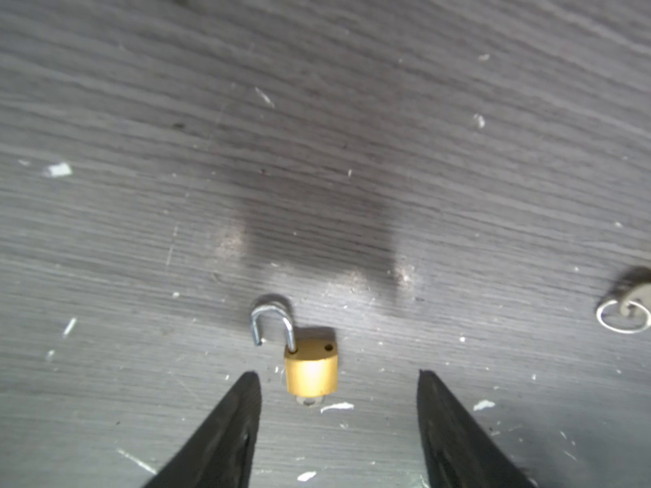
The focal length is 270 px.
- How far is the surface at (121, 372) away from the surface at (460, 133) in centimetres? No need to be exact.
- about 15 cm
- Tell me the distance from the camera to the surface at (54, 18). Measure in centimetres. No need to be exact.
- about 6 cm
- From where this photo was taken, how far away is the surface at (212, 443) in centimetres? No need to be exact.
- about 7 cm
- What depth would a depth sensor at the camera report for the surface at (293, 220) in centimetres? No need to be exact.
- about 9 cm
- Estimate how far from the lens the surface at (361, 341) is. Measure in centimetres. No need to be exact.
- about 12 cm
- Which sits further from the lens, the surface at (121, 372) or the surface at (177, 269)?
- the surface at (121, 372)
